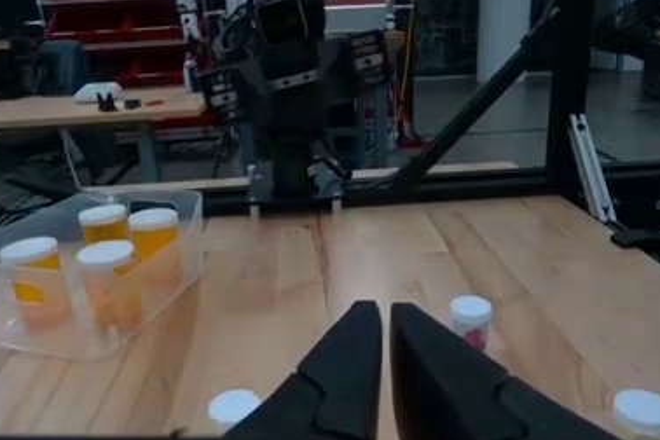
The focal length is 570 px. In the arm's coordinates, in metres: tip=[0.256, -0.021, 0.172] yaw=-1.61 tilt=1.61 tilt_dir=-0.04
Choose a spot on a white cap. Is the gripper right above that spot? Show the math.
White cap: at (641, 407)
Going straight down, the gripper lands: below the picture
Error right in the picture: about 0.133 m
Error up in the picture: about 0.137 m
Picture right, in the arm's axes = (cos(yaw), sin(yaw)) = (cos(-1.61), sin(-1.61)) = (-0.039, -0.999)
Picture up, in the arm's axes = (-sin(yaw), cos(yaw)) = (0.999, -0.039)
Move = error right * picture right + error up * picture up = 0.133 * (-0.039, -0.999) + 0.137 * (0.999, -0.039) = (0.132, -0.138) m
Target = tip + move = (0.256, -0.021) + (0.132, -0.138) = (0.388, -0.159) m
Length of the move = sqrt(0.132^2 + (-0.138)^2) = 0.191 m
Lined up (within 0.02 m)? 0.191 >= 0.02, so no
